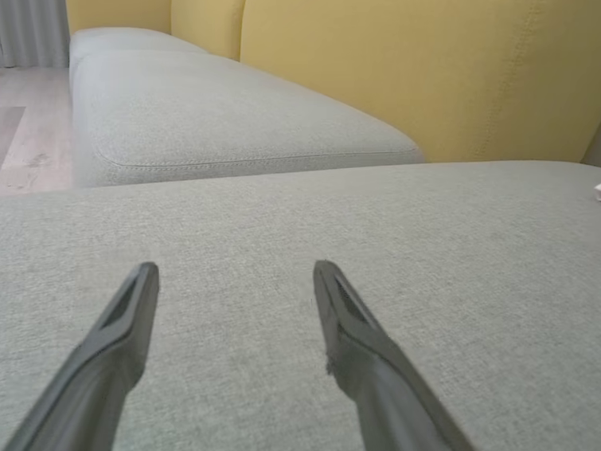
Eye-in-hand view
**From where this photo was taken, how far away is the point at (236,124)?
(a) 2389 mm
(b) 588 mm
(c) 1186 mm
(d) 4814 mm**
(b)

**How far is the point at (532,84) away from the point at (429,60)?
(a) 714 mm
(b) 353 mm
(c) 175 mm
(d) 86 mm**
(c)

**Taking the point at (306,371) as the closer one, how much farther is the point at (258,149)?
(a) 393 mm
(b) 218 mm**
(a)

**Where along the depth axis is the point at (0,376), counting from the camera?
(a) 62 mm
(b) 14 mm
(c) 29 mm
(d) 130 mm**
(d)

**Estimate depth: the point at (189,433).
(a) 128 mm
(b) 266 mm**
(a)

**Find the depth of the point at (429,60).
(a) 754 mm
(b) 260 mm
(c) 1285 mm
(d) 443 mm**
(a)

